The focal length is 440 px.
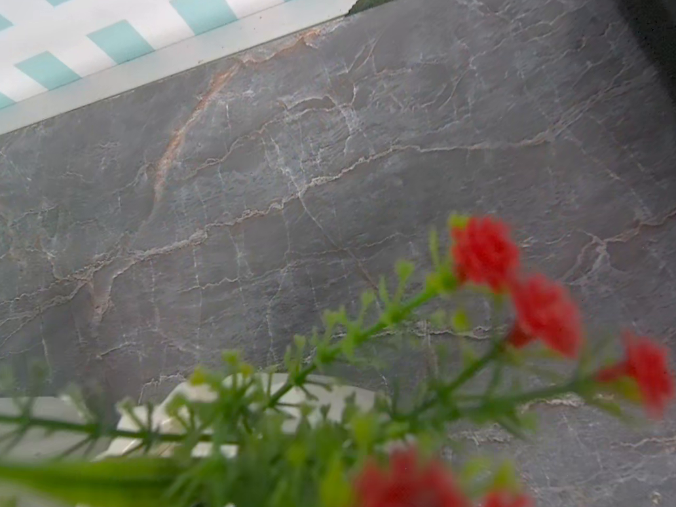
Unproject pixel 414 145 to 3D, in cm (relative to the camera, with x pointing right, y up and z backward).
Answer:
(3.2, 4.1, -18.6)

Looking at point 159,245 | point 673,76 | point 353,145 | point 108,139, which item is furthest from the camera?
point 108,139

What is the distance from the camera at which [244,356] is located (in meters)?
0.189

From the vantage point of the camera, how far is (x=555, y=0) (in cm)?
18.1

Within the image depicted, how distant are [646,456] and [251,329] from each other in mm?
152

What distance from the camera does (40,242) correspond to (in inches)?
9.84

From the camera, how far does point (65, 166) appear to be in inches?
10.15

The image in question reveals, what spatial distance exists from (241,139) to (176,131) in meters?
0.039

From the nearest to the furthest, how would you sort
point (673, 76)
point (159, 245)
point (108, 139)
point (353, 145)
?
point (673, 76) < point (353, 145) < point (159, 245) < point (108, 139)

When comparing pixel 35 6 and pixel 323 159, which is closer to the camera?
pixel 323 159

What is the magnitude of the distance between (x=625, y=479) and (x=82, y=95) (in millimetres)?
324

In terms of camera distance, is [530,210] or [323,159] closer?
[530,210]

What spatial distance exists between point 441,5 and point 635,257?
126mm

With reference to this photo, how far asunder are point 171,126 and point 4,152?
0.123 meters

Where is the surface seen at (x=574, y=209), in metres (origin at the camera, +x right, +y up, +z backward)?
(0.086, 0.014, -0.158)

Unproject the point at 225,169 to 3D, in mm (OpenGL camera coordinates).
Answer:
(-53, 36, -218)

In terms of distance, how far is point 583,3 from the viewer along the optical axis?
0.578ft

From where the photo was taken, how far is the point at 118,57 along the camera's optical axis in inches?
11.50

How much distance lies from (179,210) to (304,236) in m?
0.069

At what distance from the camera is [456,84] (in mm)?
186

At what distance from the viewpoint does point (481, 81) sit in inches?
7.20

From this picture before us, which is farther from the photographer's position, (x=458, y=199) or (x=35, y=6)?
(x=35, y=6)

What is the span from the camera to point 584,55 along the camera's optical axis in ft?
0.560
